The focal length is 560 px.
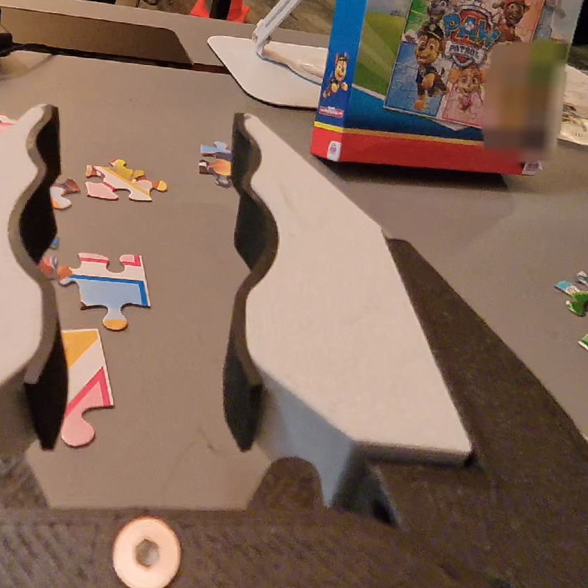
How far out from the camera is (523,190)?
500mm

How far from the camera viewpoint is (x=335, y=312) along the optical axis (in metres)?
0.086

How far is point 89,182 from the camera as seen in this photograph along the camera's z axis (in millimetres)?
311

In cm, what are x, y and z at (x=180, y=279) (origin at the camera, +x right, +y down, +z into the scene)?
(-5.9, -0.9, 28.3)

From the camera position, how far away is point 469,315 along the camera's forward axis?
0.295 ft

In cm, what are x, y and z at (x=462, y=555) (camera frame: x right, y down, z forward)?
(1.4, 2.4, 6.6)

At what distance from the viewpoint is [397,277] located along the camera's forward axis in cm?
9.3

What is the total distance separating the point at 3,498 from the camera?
57 millimetres

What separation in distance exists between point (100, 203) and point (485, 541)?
27.7 centimetres

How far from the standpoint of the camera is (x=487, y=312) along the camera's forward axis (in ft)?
1.161

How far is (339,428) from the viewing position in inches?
2.85

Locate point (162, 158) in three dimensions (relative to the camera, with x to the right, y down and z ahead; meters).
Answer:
(-0.089, -0.092, 0.358)

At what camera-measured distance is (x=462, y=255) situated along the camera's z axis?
1.288 ft
